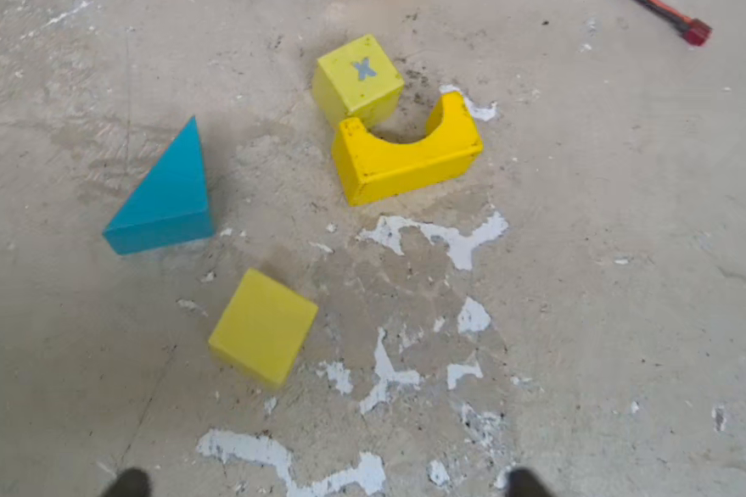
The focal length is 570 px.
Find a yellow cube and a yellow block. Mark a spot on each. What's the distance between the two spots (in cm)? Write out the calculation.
Yellow cube: pixel (260, 334), depth ≈ 20.4 cm
Yellow block: pixel (384, 169), depth ≈ 23.5 cm
Offset in the image plane ≈ 7.3 cm
Depth offset = 23.5 - 20.4 = 3.1 cm
Straight-line distance = √(offset in the image plane² + depth offset²) = √(7.3² + 3.1²) = 7.9 cm
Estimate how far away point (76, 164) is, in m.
0.251
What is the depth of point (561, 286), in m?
0.256
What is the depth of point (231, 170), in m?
0.259
